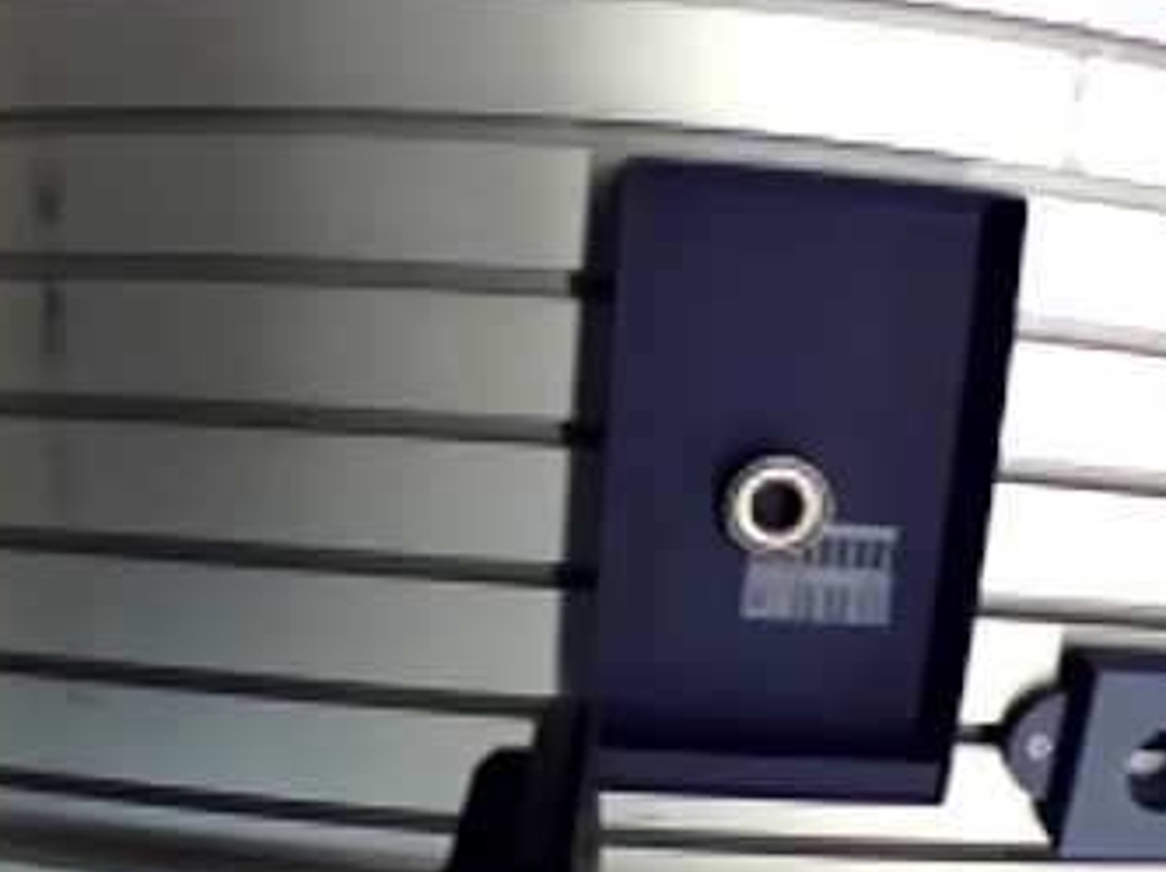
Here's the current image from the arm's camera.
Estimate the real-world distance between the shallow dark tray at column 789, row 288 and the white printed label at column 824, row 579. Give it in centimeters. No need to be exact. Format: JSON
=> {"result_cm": 10}
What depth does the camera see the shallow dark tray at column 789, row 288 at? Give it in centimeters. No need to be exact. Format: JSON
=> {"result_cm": 43}
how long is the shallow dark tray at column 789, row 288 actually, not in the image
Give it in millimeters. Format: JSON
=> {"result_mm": 207}
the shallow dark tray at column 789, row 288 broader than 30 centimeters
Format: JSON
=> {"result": false}
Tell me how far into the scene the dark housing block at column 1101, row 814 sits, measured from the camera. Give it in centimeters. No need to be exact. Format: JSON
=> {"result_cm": 47}
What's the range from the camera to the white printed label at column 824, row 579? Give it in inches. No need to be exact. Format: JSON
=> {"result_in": 18}
